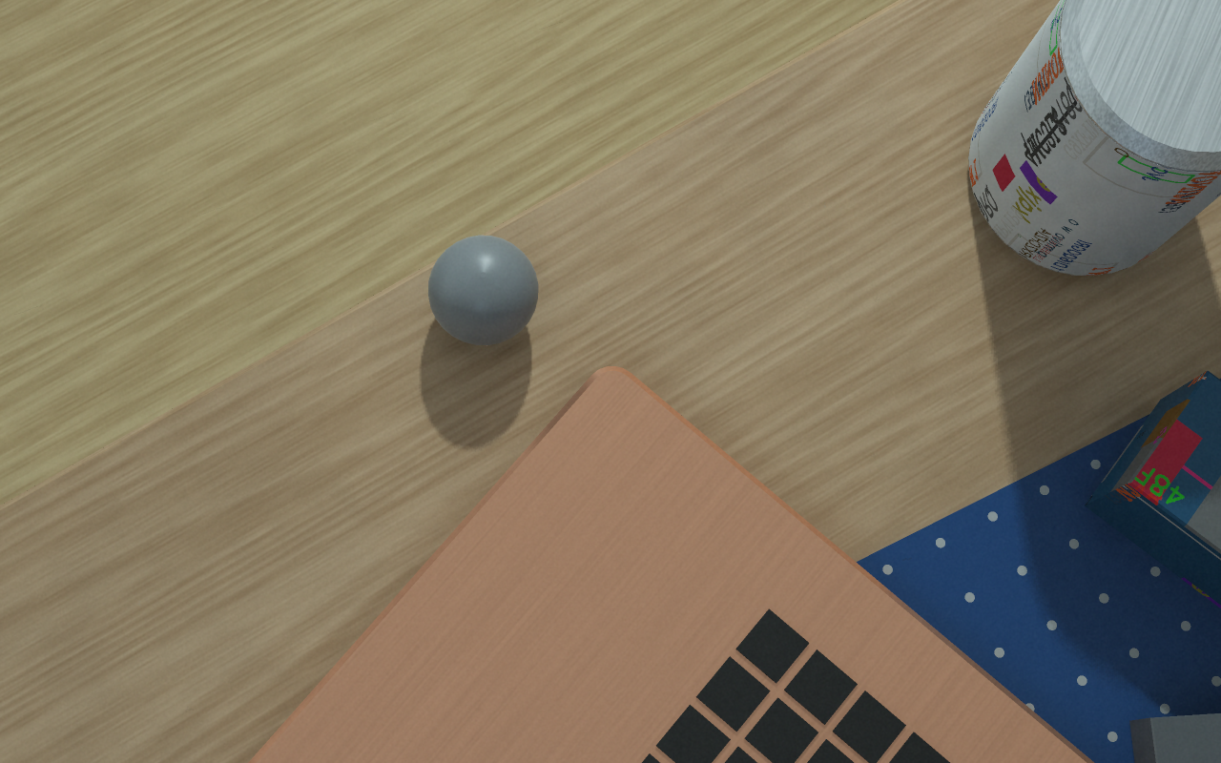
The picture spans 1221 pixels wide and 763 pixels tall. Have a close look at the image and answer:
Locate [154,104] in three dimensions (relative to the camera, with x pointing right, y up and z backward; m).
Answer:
(-0.349, 0.212, -1.408)

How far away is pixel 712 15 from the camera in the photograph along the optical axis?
145.4 centimetres

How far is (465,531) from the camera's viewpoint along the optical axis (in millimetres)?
564

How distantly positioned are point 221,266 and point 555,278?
2.732 ft

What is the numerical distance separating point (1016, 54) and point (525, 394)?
0.673ft

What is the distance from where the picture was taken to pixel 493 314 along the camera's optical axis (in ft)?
1.85

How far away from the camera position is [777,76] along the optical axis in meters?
0.62

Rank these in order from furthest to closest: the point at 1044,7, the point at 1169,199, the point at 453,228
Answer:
1. the point at 453,228
2. the point at 1044,7
3. the point at 1169,199

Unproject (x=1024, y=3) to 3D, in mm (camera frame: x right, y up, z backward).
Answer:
(142, 130, -631)

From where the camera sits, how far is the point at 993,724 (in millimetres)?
561

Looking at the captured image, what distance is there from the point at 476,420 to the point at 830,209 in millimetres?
137

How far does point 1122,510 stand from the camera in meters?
0.57

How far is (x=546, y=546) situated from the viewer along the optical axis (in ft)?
1.85

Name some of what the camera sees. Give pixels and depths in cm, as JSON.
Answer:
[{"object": "ball", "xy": [483, 290], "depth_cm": 56.0}]

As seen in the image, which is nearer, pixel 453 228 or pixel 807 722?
pixel 807 722

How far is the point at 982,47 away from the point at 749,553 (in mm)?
196

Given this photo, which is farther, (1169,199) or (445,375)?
(445,375)

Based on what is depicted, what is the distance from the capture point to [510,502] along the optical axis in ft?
1.86
